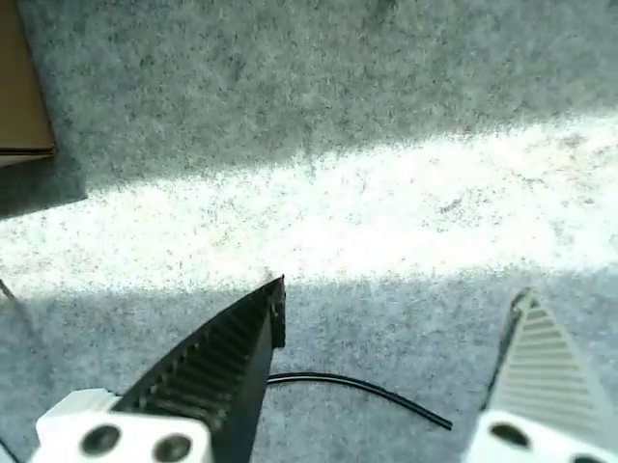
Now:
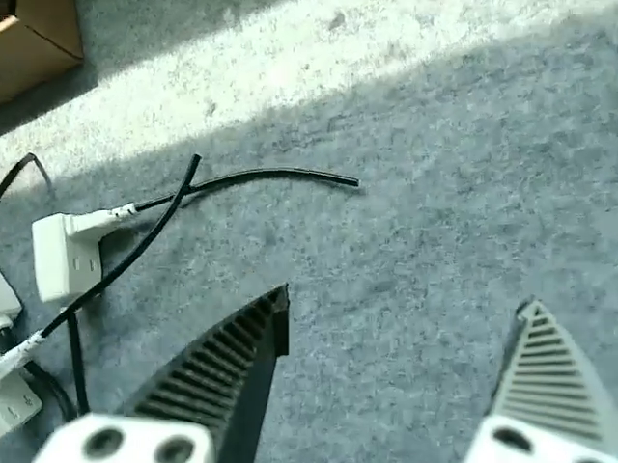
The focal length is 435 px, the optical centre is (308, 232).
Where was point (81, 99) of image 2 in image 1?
[62, 213]
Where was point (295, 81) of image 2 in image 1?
[384, 266]
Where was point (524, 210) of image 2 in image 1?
out of view
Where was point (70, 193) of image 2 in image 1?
[63, 342]
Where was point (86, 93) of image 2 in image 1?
[68, 204]
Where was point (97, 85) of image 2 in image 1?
[85, 197]
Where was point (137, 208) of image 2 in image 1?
hidden
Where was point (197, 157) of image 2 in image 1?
hidden
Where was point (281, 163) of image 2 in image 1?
[357, 364]
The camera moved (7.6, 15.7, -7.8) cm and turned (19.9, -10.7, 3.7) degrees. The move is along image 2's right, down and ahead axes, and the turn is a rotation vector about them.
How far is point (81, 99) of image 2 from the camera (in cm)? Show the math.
Same point in image 1: (62, 213)
Lens distortion: small
Corrected for the turn = (62, 213) rotated by (-19.9, 10.7, -3.7) degrees = (155, 377)
Shift in y = 377 − 99 = 278 px
Pixels from centre = 377 − 232 = 145 px
Depth = (focal length × move down − pixels from centre × move ahead) / shift = (435 × 15.7 − 145 × (-7.8)) / 278 = (6829.5 − (-1131)) / 278 = 7960.5 / 278 = 28.6 cm
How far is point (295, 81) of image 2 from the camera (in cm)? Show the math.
Same point in image 1: (384, 266)
Lens distortion: small
Corrected for the turn = (384, 266) rotated by (-19.9, 10.7, -3.7) degrees = (492, 427)
Shift in y = 427 − 81 = 346 px
Pixels from centre = 427 − 232 = 195 px
Depth = (focal length × move down − pixels from centre × move ahead) / shift = (435 × 15.7 − 195 × (-7.8)) / 346 = (6829.5 − (-1521)) / 346 = 8350.5 / 346 = 24.1 cm
